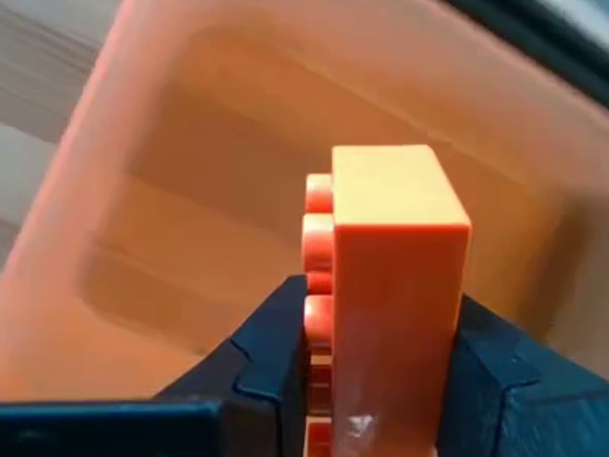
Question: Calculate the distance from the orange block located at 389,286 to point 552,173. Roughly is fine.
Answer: Roughly 146 millimetres.

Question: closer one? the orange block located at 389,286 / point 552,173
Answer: The orange block located at 389,286 is closest.

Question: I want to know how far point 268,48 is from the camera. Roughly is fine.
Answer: I'd say 167 millimetres.

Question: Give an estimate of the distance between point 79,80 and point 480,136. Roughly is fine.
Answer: roughly 139 millimetres

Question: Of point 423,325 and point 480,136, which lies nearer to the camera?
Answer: Point 423,325, it seems.

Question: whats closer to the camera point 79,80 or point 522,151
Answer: Should be point 79,80.

